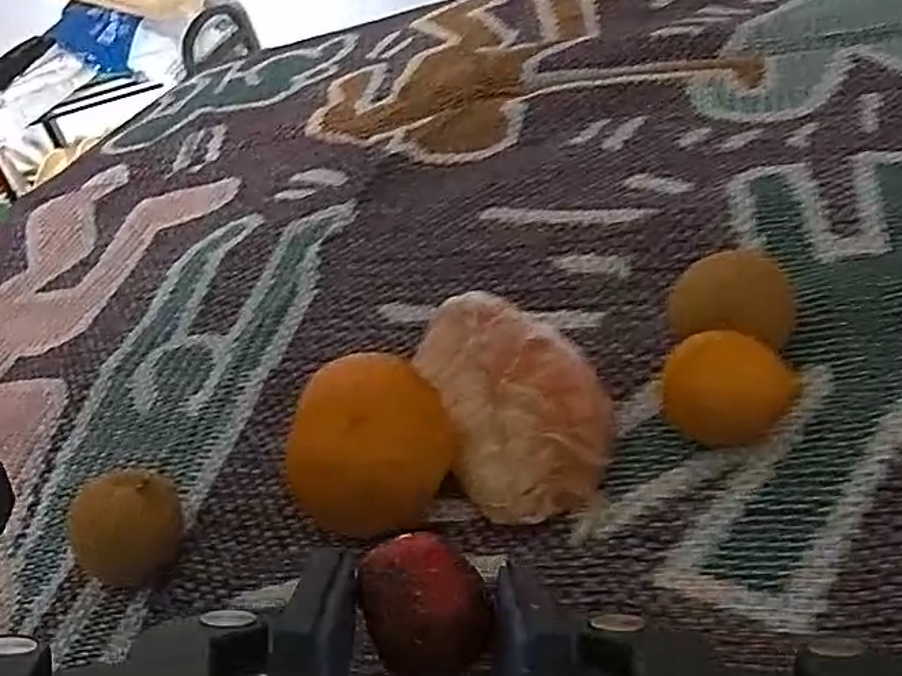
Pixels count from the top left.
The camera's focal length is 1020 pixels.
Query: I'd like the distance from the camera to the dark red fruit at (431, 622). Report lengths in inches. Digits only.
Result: 4.8
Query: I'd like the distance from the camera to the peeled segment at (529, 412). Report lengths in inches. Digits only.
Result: 8.2
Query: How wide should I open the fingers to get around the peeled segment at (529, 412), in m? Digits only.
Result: 0.032
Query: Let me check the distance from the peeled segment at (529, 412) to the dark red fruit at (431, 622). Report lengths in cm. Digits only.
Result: 9.1
